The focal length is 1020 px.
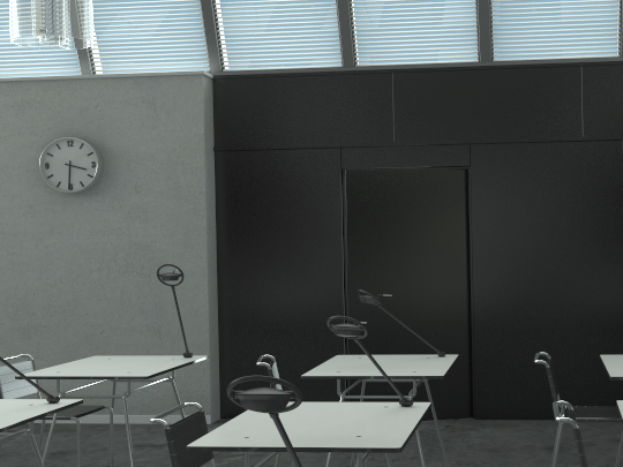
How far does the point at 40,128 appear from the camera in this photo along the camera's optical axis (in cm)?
774

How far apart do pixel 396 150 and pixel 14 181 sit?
281 cm

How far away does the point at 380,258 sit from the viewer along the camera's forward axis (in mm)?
7223

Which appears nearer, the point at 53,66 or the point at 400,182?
the point at 400,182

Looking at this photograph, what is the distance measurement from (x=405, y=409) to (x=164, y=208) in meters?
3.98

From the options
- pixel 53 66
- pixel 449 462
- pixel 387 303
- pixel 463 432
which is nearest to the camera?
pixel 449 462

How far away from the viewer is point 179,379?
7504 mm

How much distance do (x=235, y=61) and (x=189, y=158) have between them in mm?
797

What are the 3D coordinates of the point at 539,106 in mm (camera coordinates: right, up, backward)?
(1608, 899, -7125)

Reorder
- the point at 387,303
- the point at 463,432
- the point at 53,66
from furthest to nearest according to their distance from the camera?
the point at 53,66, the point at 387,303, the point at 463,432

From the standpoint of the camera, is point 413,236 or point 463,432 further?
point 413,236

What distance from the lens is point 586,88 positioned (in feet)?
23.2

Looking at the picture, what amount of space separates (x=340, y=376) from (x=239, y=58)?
3413mm

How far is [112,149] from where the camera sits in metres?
7.61

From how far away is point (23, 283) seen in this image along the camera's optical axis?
7.75 meters

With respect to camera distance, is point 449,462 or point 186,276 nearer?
point 449,462

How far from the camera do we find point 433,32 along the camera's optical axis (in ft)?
23.9

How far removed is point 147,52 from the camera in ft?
25.5

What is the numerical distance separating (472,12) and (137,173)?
2.66 meters

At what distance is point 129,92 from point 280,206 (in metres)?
1.36

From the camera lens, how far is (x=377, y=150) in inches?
291

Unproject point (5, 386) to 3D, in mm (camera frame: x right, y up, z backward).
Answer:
(-1621, -820, -5653)

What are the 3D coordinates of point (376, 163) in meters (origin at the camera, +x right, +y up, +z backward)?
(0.47, 0.51, -7.40)
